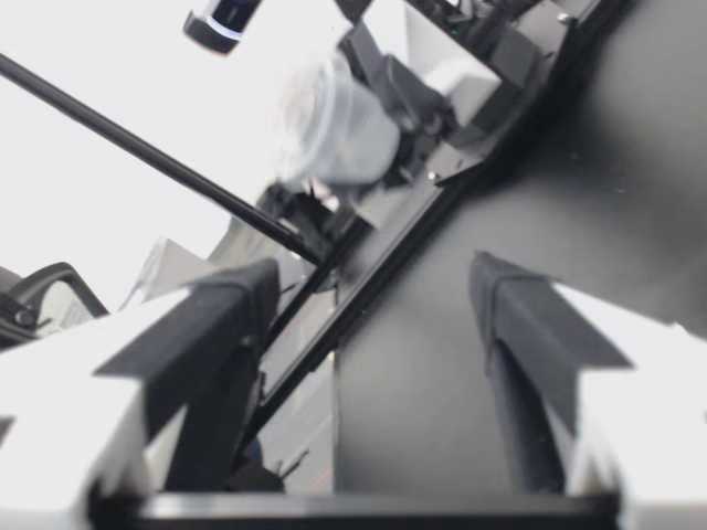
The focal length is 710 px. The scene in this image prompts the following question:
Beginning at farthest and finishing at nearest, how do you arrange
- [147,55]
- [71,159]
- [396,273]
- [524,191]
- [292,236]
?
[71,159] > [147,55] > [292,236] > [396,273] > [524,191]

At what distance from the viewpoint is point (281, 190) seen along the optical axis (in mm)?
968

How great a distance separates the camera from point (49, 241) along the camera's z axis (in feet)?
8.653

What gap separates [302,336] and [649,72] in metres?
0.553

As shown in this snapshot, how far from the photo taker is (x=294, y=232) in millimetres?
972

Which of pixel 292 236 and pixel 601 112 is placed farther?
pixel 292 236

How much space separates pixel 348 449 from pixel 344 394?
0.086 meters

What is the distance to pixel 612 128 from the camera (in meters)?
0.540

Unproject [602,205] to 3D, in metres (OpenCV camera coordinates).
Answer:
(0.177, -0.049, 0.493)

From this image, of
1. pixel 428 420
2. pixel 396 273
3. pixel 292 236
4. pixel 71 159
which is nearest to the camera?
pixel 428 420

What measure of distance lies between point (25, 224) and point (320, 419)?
222.5 cm

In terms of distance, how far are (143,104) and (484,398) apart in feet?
6.686

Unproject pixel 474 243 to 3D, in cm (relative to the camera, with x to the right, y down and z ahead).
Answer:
(11.3, -2.9, 64.0)

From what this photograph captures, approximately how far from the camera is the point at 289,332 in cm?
100.4

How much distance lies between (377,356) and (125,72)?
1851 mm

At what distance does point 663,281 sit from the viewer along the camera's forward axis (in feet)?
1.309

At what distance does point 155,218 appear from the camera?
2.667 metres

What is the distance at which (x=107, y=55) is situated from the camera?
220.5cm

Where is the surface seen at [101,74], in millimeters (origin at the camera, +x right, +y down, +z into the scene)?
(-791, -639, 2232)

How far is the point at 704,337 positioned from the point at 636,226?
4.46 inches

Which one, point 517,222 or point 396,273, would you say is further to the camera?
point 396,273

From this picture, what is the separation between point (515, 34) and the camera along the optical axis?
2.137 ft

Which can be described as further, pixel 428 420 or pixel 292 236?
pixel 292 236
